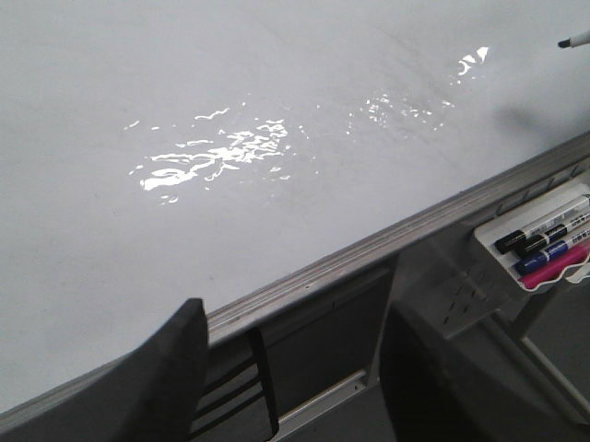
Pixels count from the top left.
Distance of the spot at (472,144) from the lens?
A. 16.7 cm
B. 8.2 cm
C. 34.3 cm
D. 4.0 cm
C.
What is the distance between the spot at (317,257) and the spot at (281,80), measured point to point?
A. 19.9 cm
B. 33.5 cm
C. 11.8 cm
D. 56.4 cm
C.
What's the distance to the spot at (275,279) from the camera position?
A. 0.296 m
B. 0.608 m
A.
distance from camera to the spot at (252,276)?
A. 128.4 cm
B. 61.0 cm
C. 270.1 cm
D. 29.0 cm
D.
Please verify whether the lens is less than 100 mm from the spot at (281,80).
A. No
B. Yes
A.
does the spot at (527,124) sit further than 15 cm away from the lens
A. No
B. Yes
B.
